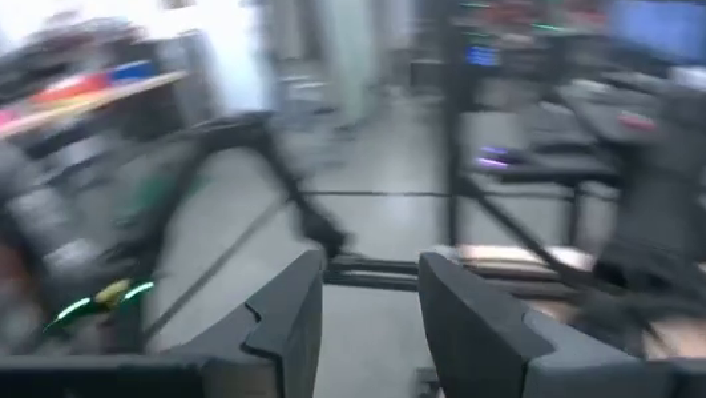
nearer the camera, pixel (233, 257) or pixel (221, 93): pixel (233, 257)
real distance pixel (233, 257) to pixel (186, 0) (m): 2.46
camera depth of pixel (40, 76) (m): 3.30
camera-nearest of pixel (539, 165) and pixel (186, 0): pixel (539, 165)
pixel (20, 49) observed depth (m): 3.36
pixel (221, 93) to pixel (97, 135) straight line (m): 1.19
